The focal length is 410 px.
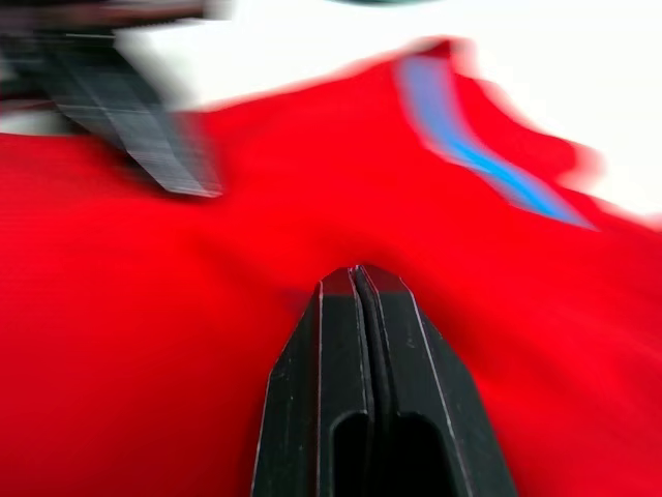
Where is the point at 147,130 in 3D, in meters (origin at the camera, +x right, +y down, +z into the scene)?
(-0.057, -0.035, 0.126)

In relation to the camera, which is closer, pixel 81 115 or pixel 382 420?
pixel 382 420

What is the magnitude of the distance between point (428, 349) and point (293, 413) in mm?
23

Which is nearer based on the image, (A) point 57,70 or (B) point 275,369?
(B) point 275,369

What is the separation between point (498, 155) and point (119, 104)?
0.439 feet

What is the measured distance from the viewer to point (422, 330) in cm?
6.7

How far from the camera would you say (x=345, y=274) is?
0.281ft

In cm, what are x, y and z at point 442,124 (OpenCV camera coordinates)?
(4.6, -4.9, 16.8)

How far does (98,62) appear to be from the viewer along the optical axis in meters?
0.135

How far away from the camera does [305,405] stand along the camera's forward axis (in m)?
0.056

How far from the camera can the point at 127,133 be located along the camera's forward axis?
4.91 inches

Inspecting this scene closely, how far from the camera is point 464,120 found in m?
0.172

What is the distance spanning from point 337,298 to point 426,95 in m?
0.138

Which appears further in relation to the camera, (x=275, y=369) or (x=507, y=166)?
(x=507, y=166)

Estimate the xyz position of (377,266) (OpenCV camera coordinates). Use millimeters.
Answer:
(11, 5, 97)

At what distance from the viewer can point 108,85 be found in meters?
0.131

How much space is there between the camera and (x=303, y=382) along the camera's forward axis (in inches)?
2.36

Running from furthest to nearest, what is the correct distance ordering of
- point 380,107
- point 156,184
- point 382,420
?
1. point 380,107
2. point 156,184
3. point 382,420

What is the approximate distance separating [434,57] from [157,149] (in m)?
0.145

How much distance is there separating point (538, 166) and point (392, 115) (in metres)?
0.060

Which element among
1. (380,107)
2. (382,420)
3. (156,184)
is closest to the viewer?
(382,420)

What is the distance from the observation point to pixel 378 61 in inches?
7.81

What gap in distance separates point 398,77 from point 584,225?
0.107 meters
